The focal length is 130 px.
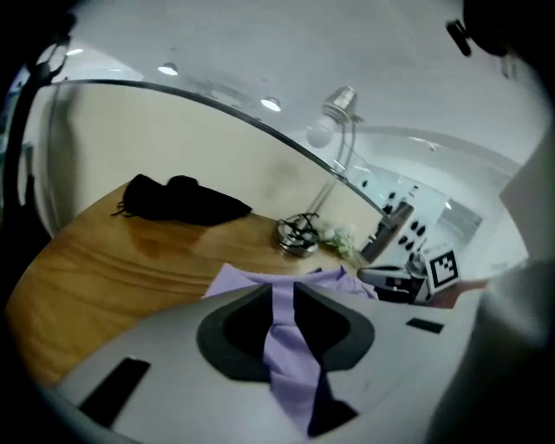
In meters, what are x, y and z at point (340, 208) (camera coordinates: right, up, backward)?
(0.274, 0.055, -0.566)

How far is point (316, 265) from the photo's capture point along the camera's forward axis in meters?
0.353

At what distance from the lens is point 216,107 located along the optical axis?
260 mm

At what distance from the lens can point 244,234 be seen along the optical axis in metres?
0.326

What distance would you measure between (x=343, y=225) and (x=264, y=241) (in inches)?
14.55

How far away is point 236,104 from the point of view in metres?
3.470

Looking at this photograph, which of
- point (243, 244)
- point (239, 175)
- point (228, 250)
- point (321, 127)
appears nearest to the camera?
point (321, 127)

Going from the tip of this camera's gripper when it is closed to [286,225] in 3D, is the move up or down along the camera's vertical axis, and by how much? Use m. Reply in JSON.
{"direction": "up", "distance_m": 0.037}

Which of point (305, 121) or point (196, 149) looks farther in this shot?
point (305, 121)

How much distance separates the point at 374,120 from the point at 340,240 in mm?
2155

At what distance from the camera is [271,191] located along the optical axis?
1.399 ft

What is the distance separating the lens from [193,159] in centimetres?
30.4

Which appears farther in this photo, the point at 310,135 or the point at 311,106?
the point at 311,106

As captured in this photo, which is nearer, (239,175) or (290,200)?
(239,175)

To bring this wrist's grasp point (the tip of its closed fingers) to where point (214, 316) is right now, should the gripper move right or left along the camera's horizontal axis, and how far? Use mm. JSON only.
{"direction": "left", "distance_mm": 40}

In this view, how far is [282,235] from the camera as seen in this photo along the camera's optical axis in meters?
0.361

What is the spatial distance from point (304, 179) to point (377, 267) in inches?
13.56

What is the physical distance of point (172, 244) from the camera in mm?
189

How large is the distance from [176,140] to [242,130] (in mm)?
183

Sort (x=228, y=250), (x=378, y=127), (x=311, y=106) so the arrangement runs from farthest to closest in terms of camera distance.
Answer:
(x=311, y=106) → (x=378, y=127) → (x=228, y=250)

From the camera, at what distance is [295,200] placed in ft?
1.549

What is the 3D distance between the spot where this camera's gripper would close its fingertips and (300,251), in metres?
0.248

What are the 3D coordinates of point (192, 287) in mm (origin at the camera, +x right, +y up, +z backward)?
(-125, -95, -153)

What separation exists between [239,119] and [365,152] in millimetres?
4299

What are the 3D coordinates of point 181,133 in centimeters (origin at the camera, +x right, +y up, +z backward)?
(-26.1, 23.2, -25.9)

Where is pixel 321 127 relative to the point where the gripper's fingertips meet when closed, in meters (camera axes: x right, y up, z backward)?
(0.062, 0.213, -0.080)

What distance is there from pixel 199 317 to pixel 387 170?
426.5cm
